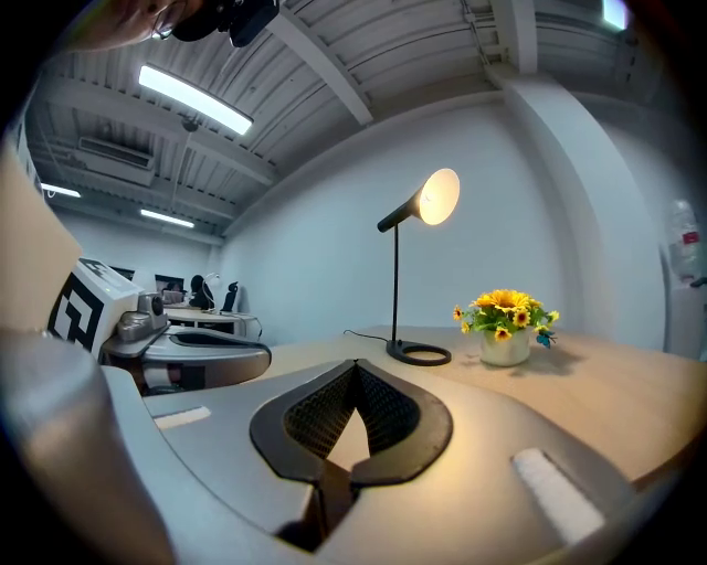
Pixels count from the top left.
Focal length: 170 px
* **pixel (387, 195) behind pixel (417, 254) (depth):** 19 centimetres
* **distance between pixel (294, 287) and pixel (417, 254):** 130 centimetres
* **pixel (294, 287) distance from lens:** 175 centimetres
